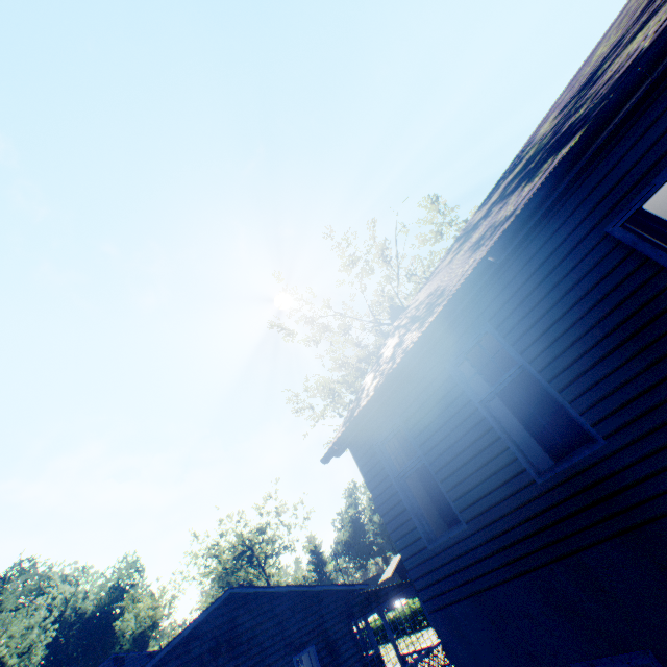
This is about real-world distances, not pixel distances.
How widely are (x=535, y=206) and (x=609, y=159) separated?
0.88 m

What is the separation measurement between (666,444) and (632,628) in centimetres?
211

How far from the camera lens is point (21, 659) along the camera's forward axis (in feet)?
108

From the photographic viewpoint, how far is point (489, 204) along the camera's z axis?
28.0 feet

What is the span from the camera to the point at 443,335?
564 cm

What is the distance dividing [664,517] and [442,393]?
9.42ft

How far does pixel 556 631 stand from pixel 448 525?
193 cm

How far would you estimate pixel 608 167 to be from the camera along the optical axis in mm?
3918

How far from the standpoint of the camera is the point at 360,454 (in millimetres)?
7387

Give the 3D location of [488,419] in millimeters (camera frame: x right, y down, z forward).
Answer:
(2329, 1294, 5020)

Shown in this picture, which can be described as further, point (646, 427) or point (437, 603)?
point (437, 603)

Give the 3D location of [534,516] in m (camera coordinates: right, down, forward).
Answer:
(2.70, 2.47, 4.50)

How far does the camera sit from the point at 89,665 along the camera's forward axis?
67.3 m

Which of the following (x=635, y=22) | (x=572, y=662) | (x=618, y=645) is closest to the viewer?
(x=618, y=645)

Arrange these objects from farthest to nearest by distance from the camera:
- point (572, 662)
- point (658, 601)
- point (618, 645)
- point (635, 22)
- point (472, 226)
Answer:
point (472, 226) → point (635, 22) → point (572, 662) → point (618, 645) → point (658, 601)

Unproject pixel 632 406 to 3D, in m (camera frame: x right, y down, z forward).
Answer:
(3.32, 0.82, 3.71)

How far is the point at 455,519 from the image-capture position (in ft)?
19.3

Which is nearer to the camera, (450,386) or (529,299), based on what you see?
(529,299)

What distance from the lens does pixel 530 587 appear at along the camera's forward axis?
14.8 ft

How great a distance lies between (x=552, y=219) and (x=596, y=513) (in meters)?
3.66

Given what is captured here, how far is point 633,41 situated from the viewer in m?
4.50

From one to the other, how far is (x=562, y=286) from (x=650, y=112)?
1.98 metres

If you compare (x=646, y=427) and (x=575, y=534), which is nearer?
(x=646, y=427)
